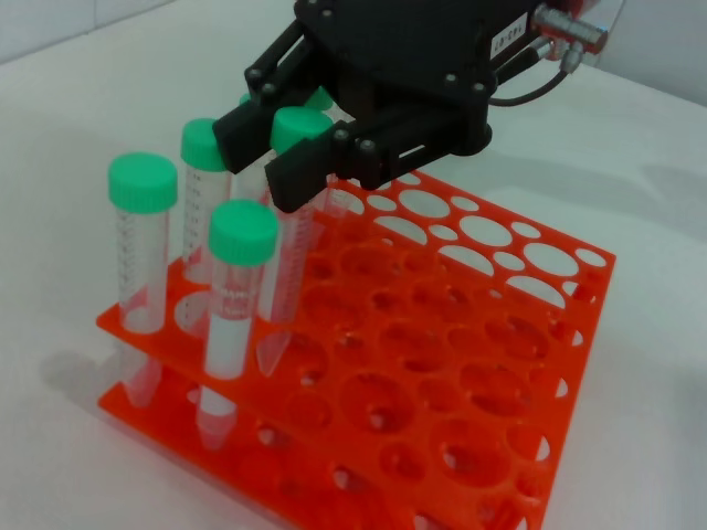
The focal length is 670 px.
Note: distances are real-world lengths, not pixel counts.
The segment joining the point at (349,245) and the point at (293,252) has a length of 7.9 cm.
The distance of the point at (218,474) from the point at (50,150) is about 25.2 cm.
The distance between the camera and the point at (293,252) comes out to 23.9 cm.
